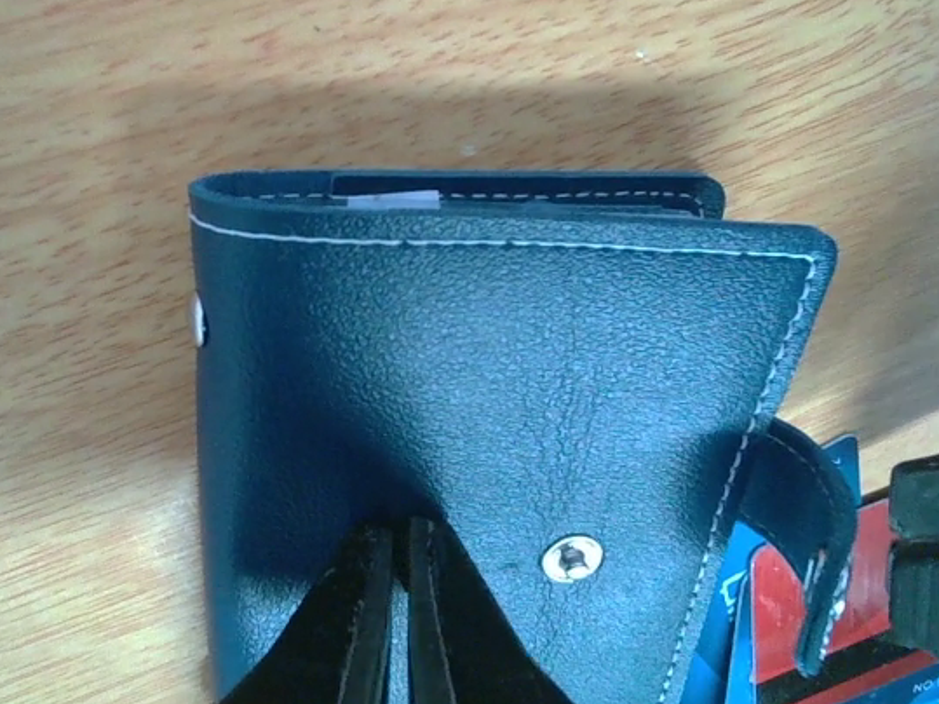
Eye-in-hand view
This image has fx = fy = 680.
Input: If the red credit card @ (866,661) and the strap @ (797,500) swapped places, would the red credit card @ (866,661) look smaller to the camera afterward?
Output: no
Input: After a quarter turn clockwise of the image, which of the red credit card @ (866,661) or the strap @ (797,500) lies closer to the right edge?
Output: the strap
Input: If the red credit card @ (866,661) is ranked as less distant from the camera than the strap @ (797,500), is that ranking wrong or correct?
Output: wrong
